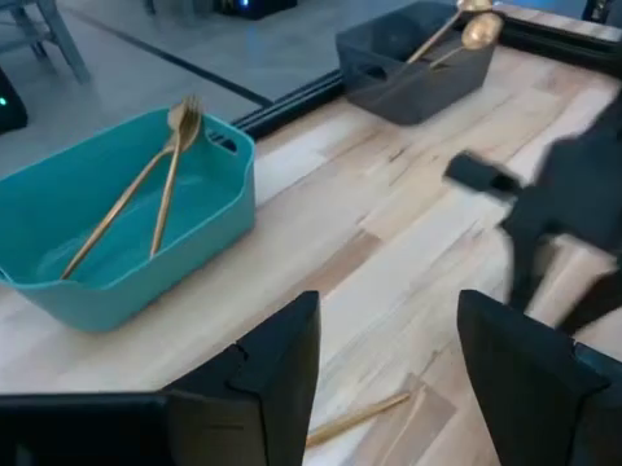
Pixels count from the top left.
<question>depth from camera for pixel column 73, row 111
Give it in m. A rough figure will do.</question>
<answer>2.36 m</answer>
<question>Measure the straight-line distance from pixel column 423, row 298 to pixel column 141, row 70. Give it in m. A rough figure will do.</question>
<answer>2.80 m</answer>
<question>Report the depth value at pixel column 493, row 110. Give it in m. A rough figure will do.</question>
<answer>0.52 m</answer>
